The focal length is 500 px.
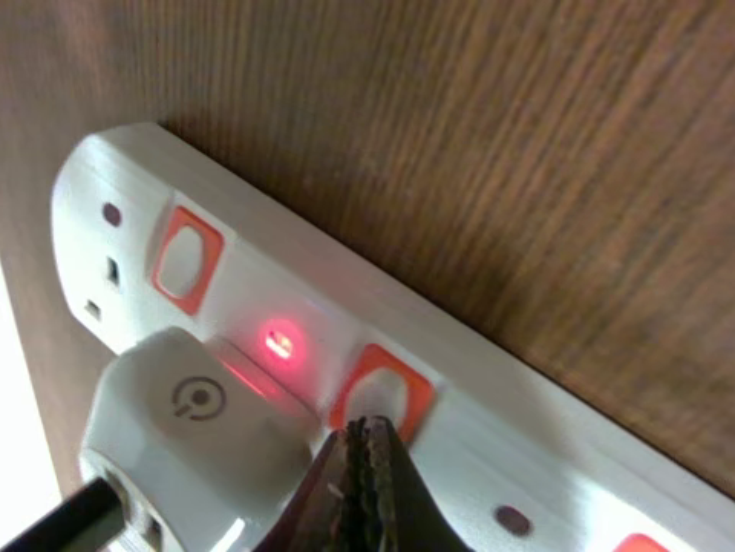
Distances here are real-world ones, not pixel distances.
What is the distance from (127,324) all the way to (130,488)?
0.06m

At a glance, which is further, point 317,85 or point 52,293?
point 52,293

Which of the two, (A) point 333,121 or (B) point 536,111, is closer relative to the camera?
(B) point 536,111

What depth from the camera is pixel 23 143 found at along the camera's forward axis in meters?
0.18

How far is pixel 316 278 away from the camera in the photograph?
3.95 inches

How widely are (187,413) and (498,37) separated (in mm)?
82

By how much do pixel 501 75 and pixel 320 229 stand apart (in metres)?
0.05

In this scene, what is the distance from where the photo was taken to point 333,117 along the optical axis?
0.10m

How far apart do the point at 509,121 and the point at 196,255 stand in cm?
7.0

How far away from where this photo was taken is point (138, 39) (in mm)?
125

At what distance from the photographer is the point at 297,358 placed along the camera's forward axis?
102 millimetres

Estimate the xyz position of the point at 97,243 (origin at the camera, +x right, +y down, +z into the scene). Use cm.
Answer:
(-7.0, -0.9, 12.8)

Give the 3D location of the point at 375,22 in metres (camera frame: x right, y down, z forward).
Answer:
(0.002, -0.046, 0.090)

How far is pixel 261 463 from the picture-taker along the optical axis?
8.5cm

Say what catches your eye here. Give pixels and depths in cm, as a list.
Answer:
- red light (279, 341): 10.3 cm
- socket (518, 445): 8.6 cm
- white adapter (181, 430): 8.5 cm

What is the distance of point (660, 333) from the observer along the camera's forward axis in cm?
8.6

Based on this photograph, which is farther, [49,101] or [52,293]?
[52,293]

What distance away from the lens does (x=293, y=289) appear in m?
0.10
